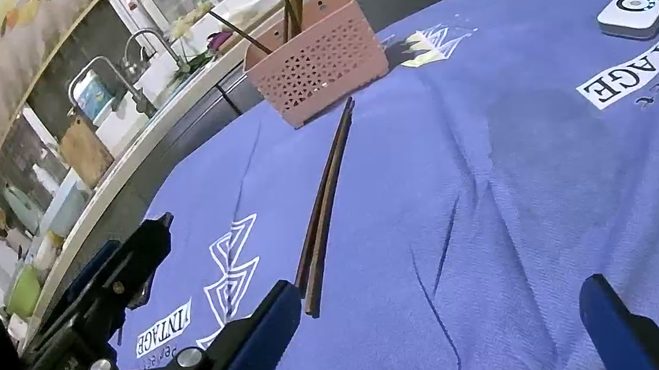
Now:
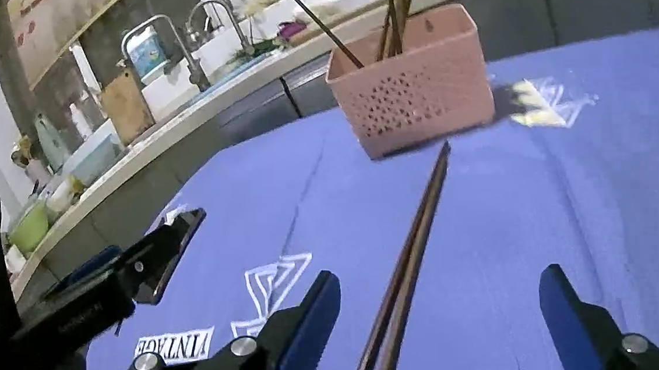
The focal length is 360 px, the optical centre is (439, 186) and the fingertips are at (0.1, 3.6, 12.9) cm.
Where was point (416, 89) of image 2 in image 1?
[317, 61]
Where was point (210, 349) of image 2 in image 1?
[191, 316]
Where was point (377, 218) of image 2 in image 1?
[301, 171]
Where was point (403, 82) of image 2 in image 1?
[304, 57]
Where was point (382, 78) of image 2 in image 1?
[286, 58]
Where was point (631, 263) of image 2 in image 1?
[495, 151]
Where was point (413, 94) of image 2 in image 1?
[315, 65]
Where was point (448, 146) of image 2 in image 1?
[352, 100]
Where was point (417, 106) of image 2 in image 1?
[321, 74]
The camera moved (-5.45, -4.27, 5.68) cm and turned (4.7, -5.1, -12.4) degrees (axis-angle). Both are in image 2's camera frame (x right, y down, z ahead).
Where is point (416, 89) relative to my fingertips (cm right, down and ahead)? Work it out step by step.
Match in image 1: (317, 61)
Lens distortion: too large to triangulate
Depth ≈ 35.7 cm
Right of the camera ≈ -2.3 cm
Down from the camera ≈ -9.9 cm
Offset = (right, down, depth) − fingertips = (-2.3, -9.9, 35.7) − (0.1, 3.6, 12.9) = (-2.4, -13.5, 22.8) cm
Would the fingertips close on that exact spot? no
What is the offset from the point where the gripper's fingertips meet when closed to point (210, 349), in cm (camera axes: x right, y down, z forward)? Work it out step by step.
Match in image 1: (191, 316)
Lens distortion: too large to triangulate
Depth ≈ 25.3 cm
Right of the camera ≈ -20.9 cm
Down from the camera ≈ 14.9 cm
Offset = (right, down, depth) − fingertips = (-20.9, 14.9, 25.3) − (0.1, 3.6, 12.9) = (-21.0, 11.3, 12.4) cm
Would the fingertips close on that exact spot? no
